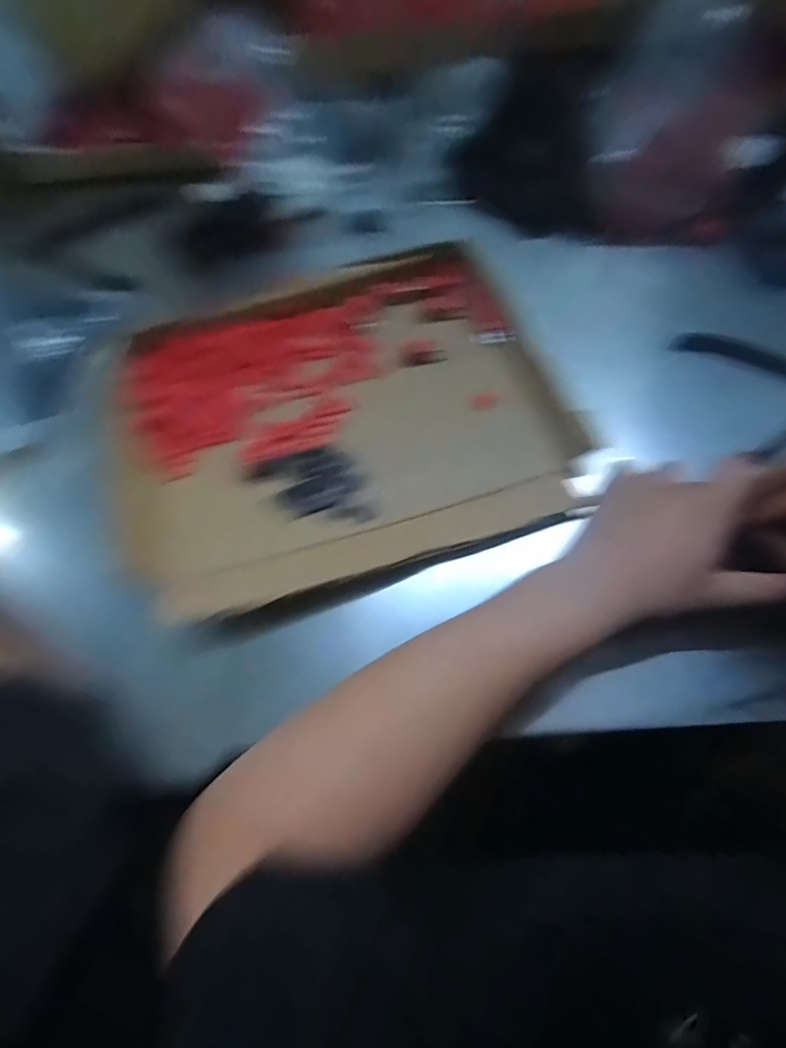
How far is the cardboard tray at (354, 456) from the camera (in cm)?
37.4
